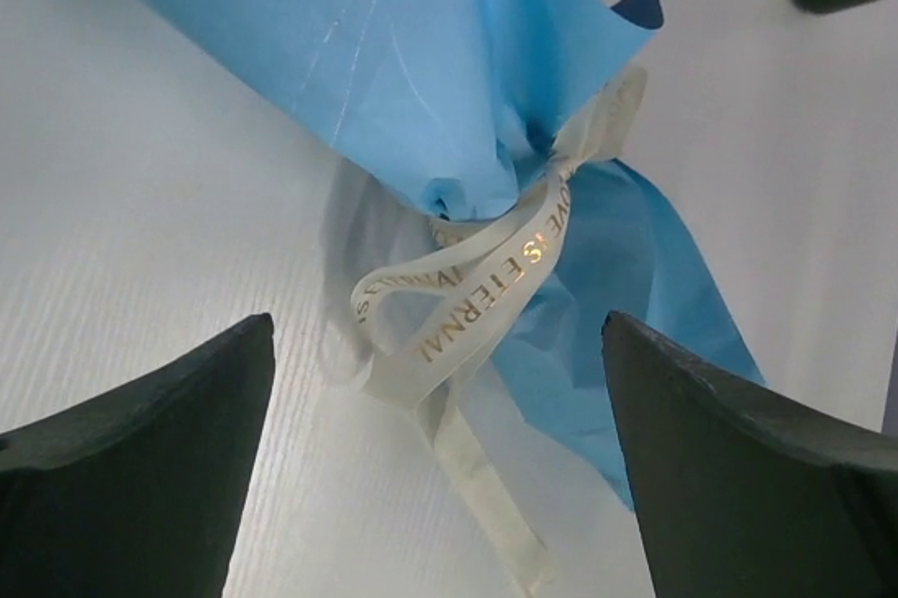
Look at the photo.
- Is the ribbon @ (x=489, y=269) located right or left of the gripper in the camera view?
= right
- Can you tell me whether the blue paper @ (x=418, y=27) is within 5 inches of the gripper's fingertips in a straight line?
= Yes
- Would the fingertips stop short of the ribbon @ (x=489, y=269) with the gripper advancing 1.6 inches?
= Yes
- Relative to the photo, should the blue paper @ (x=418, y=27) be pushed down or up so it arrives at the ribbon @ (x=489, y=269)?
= down
